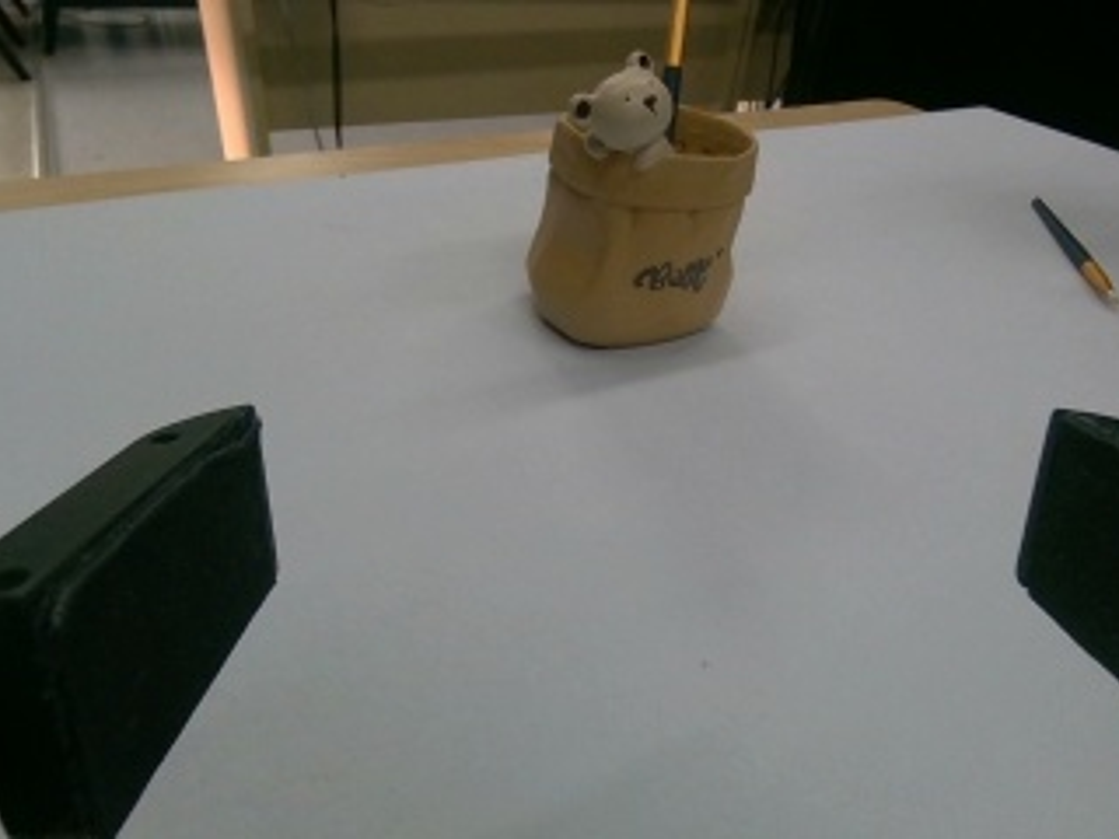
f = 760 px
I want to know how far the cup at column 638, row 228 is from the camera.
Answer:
272 mm, roughly.
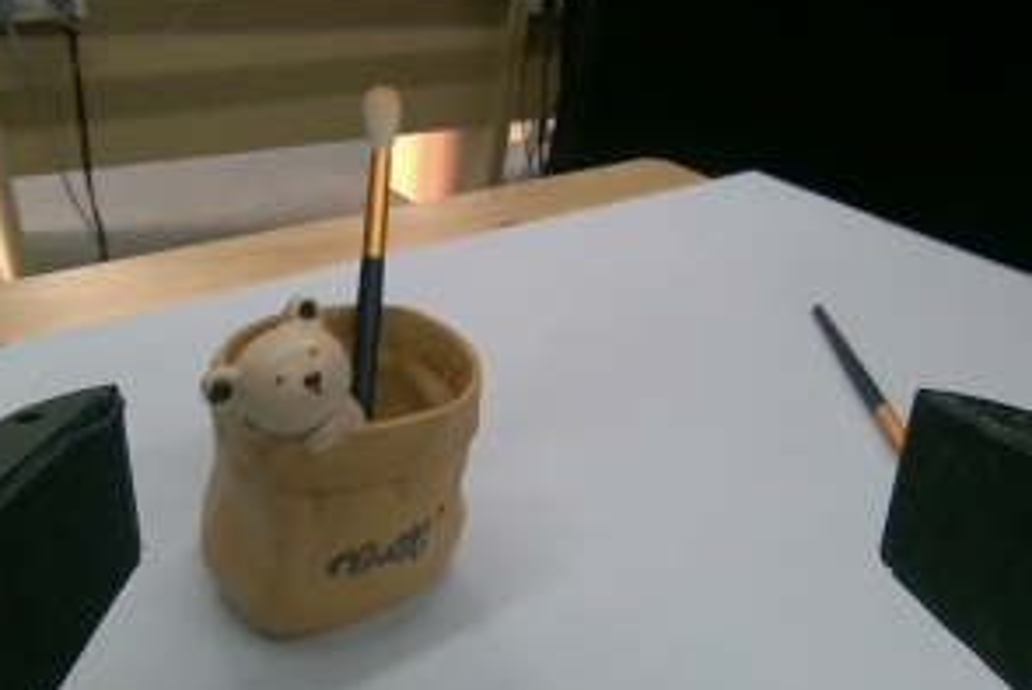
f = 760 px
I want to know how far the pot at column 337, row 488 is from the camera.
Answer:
200 mm, roughly.
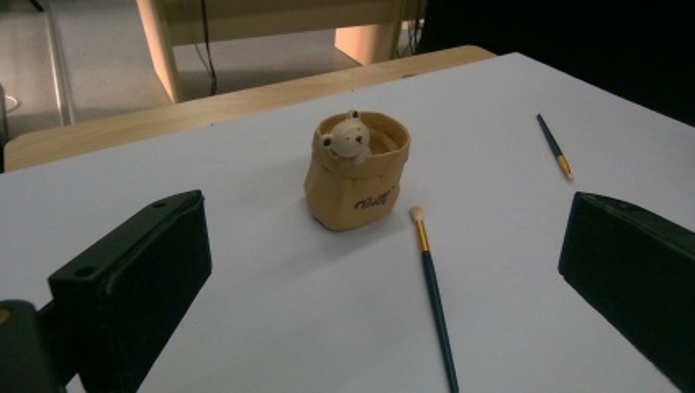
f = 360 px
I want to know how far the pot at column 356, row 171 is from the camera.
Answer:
265 mm, roughly.
